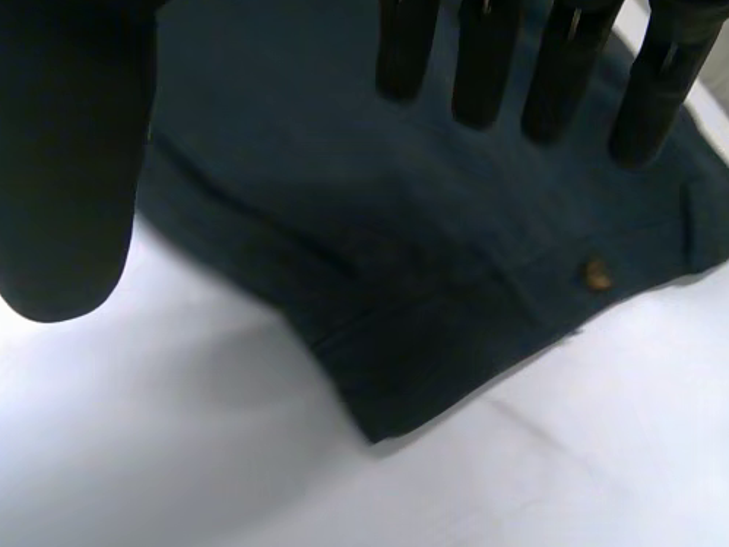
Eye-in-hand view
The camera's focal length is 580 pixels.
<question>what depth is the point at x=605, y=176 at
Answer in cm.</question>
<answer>32.6</answer>
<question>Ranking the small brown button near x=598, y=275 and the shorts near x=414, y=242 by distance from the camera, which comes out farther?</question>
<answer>small brown button</answer>
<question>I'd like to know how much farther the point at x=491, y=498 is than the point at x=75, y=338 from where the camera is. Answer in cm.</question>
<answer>3.9</answer>
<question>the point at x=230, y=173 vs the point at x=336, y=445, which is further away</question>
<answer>point at x=230, y=173</answer>
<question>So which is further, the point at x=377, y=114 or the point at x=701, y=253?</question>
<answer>point at x=701, y=253</answer>
